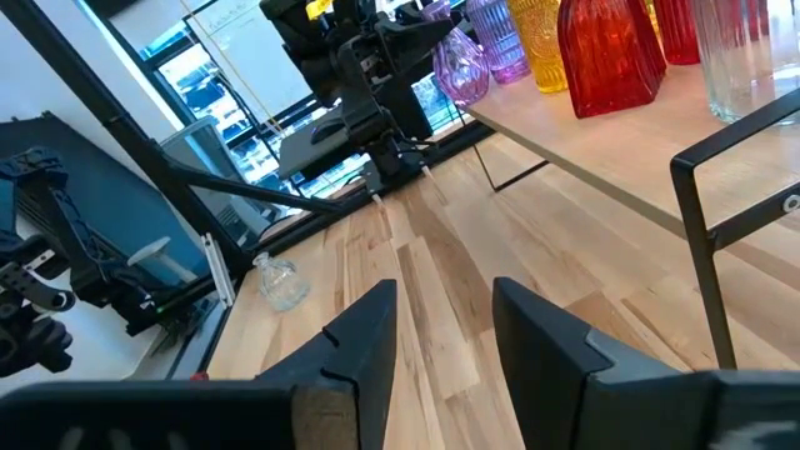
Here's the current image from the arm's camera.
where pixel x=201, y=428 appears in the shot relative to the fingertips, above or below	below
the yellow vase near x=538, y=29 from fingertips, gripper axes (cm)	10 right, 9 up and 28 forward
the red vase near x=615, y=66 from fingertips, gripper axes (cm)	13 right, 6 up and 19 forward
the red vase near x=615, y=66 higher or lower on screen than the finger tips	higher
